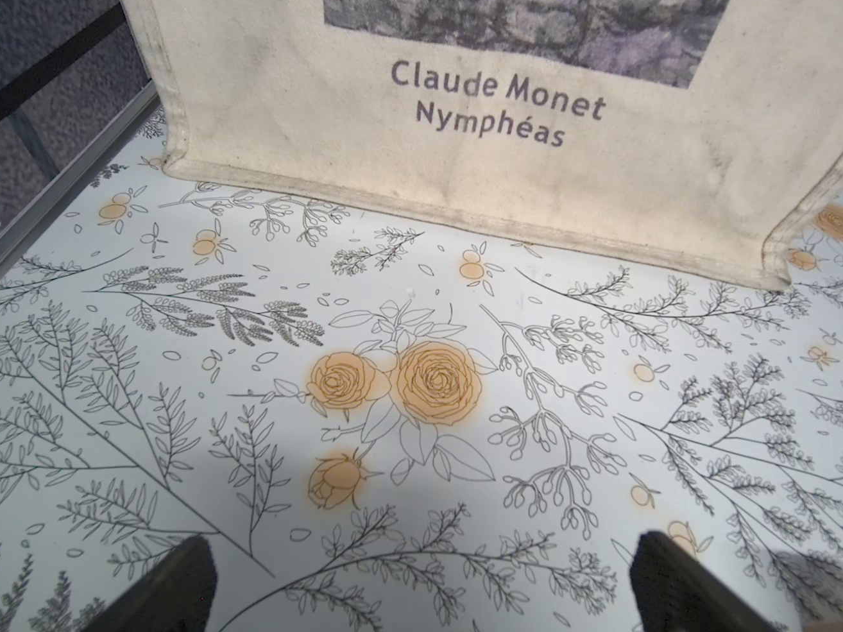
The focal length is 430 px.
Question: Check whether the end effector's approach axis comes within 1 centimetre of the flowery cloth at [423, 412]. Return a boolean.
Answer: False

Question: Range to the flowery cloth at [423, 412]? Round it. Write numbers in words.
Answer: Eighteen centimetres.

